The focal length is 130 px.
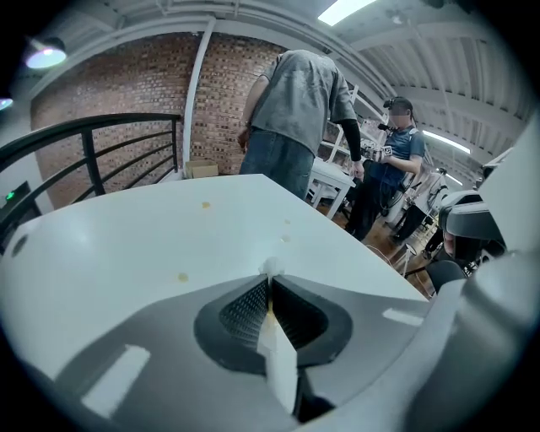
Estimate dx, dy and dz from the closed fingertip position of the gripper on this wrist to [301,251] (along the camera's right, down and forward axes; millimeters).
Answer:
(42, 5, 83)

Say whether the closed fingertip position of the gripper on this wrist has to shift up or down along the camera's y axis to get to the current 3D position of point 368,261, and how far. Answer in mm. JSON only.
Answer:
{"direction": "down", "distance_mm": 39}

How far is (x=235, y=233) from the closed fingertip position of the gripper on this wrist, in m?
0.103

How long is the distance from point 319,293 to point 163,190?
0.325m

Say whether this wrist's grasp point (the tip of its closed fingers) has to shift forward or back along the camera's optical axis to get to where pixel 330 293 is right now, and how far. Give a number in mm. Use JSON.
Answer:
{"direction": "back", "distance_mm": 39}

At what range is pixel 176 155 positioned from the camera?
162.2 cm

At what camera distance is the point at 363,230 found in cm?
121.6

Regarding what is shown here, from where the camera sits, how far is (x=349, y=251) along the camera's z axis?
0.216m

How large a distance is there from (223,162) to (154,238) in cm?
222.1

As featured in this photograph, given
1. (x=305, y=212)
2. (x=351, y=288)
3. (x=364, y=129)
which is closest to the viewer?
(x=351, y=288)

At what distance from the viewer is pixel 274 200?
1.006 feet

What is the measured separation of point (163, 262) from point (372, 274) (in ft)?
1.037

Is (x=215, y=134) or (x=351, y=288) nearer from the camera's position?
(x=351, y=288)

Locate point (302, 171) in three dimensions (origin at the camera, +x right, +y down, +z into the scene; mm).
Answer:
(165, -217, 622)

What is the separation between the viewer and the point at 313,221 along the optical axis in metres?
0.271

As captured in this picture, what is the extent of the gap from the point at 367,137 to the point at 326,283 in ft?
9.159

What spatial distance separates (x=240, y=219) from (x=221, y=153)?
7.064 feet

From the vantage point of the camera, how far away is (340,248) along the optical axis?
218 mm

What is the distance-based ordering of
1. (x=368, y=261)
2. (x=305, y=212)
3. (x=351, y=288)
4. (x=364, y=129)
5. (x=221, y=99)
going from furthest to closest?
(x=364, y=129), (x=221, y=99), (x=305, y=212), (x=368, y=261), (x=351, y=288)

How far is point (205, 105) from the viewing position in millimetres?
1439

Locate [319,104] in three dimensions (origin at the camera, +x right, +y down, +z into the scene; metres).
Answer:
(0.236, -0.528, 0.478)

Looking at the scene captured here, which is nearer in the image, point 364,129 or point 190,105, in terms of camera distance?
point 190,105

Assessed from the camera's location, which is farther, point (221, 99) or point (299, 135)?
point (221, 99)

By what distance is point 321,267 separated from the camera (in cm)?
17.2

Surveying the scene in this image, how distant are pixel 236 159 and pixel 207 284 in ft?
7.444

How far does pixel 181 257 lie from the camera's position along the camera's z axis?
0.133 m

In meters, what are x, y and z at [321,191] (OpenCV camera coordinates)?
(0.745, -0.331, 1.745)
